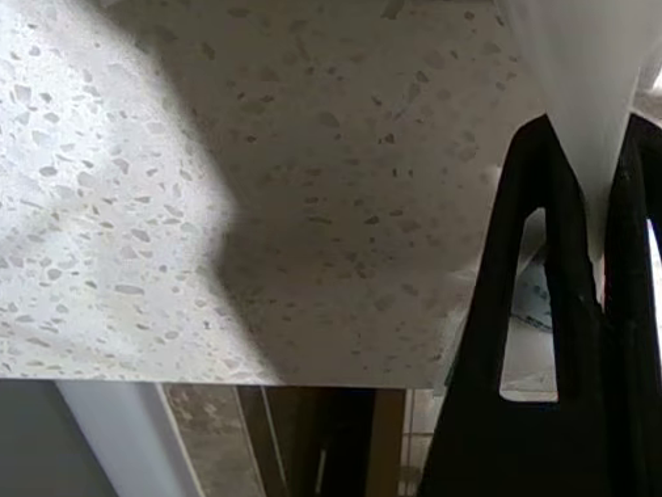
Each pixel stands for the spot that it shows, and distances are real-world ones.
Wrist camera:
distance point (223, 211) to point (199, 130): 1 in
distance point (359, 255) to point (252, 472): 21 in
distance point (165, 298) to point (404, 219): 3 in
